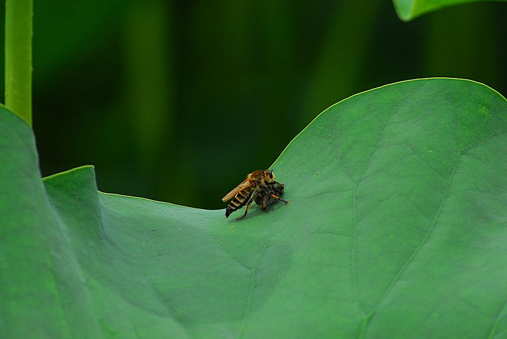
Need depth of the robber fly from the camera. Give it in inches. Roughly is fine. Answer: 13 in or so.
